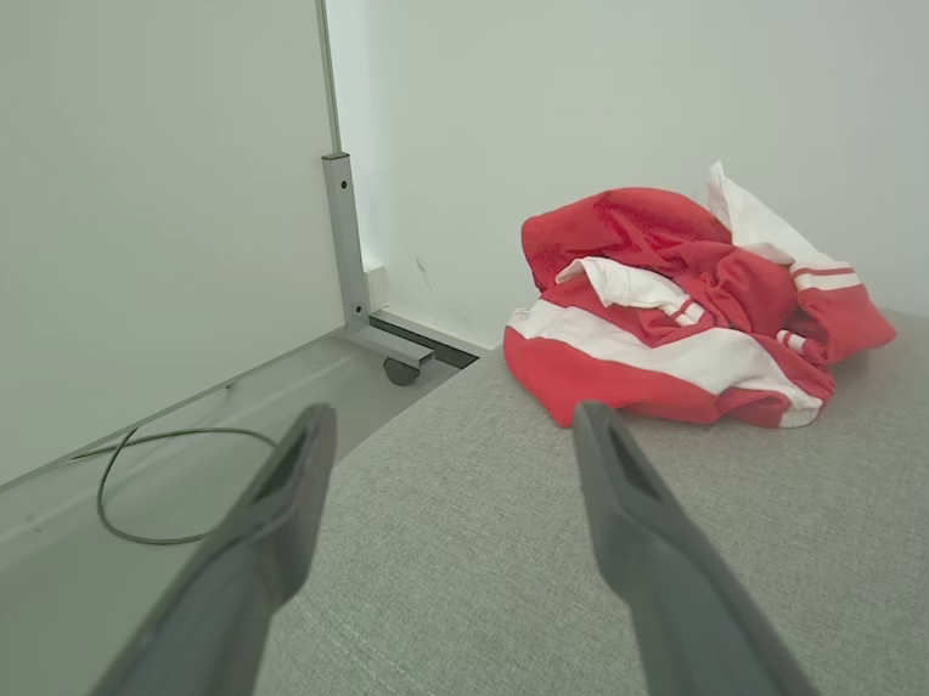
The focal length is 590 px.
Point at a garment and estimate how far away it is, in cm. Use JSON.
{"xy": [690, 329], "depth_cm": 35.6}
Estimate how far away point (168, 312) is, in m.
0.805
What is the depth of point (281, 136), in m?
0.836
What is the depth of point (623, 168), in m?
0.737
